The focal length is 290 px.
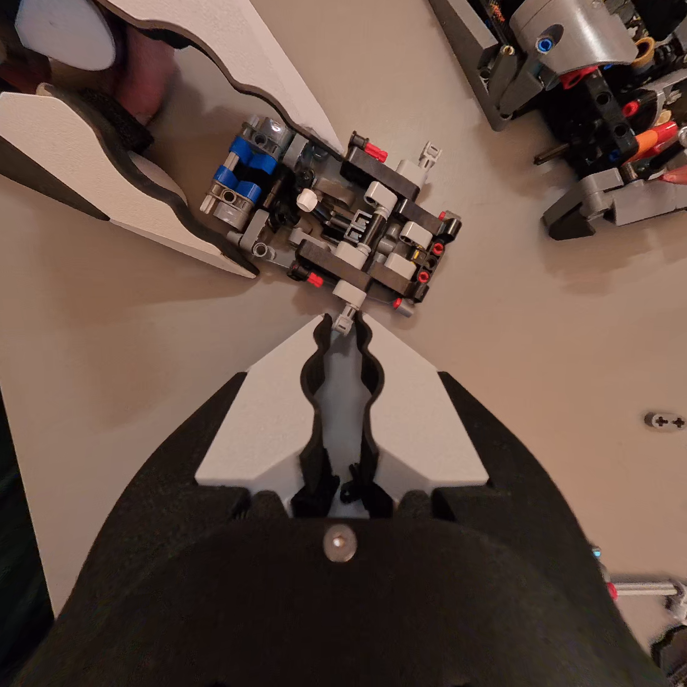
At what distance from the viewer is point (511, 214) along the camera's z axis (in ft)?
0.505

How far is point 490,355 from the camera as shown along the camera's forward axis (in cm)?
15.1

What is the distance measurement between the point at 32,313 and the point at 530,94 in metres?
0.290

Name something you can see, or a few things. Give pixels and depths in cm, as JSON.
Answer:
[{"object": "grey connector", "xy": [665, 422], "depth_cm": 13.9}, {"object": "sub-assembly", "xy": [353, 223], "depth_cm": 14.1}, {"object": "light grey pin", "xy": [344, 322], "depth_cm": 14.3}]

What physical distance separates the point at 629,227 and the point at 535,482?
0.162 m

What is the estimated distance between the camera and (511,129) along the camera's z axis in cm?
15.6

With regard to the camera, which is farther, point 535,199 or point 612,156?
point 535,199

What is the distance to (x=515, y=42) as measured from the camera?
14.5 cm

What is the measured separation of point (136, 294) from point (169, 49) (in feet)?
0.416

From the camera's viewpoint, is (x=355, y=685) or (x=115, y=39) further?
(x=115, y=39)

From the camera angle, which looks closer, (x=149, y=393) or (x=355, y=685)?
(x=355, y=685)

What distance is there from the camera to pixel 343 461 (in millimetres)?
154

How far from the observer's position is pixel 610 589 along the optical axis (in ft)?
0.436

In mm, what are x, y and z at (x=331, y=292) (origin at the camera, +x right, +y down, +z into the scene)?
(-7, -28, 160)

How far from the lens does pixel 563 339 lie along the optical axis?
148 millimetres

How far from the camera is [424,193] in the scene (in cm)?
15.9

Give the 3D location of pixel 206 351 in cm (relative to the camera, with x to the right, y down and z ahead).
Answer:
(-7.8, 0.4, 16.4)

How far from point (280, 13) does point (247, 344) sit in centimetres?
19.6
